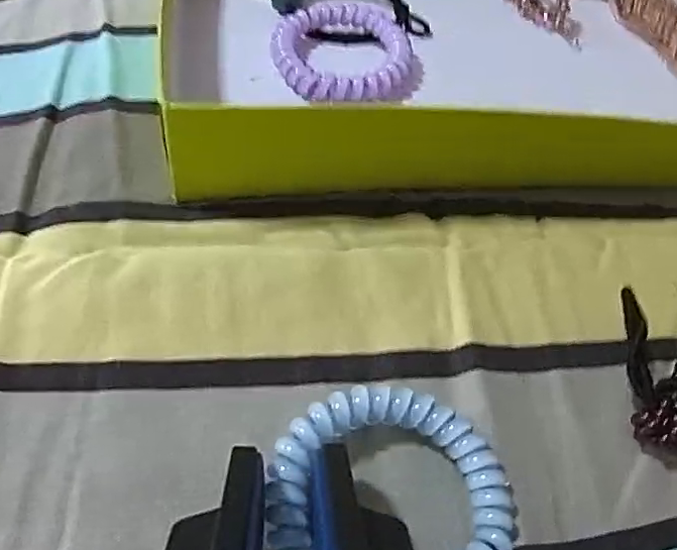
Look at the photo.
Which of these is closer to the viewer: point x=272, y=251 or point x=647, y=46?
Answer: point x=272, y=251
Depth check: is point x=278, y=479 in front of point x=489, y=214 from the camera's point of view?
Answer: yes
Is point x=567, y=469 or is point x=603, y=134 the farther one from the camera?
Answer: point x=603, y=134
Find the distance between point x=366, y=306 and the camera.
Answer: 158 millimeters
